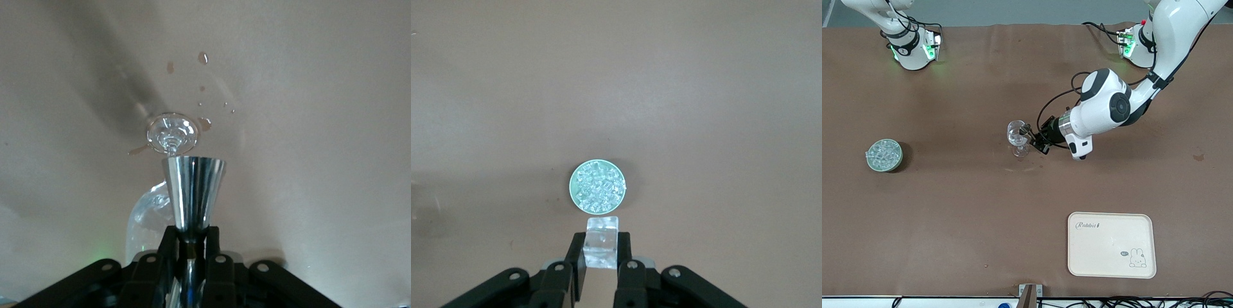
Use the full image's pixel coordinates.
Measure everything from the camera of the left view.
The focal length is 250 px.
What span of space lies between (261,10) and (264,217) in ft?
1.204

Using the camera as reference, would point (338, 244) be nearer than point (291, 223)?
No

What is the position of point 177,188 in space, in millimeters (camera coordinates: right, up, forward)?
(-17, -18, 143)

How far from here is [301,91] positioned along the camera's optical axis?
0.302 metres

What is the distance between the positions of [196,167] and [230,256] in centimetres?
5.0

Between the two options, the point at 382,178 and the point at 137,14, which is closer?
the point at 137,14

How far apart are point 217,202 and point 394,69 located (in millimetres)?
315

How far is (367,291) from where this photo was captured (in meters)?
0.867

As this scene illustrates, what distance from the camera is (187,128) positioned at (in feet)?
1.068

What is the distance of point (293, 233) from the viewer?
0.541m

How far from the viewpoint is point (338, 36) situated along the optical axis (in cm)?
26.1

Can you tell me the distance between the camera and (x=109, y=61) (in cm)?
26.1

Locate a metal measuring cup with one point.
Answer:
[192,192]

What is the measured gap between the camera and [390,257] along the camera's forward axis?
0.676 metres

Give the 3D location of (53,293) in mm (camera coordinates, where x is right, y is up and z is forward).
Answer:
(-59, -52, 95)

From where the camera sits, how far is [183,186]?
0.464ft

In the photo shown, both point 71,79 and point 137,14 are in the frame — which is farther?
point 71,79

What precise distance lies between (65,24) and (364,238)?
70.0cm
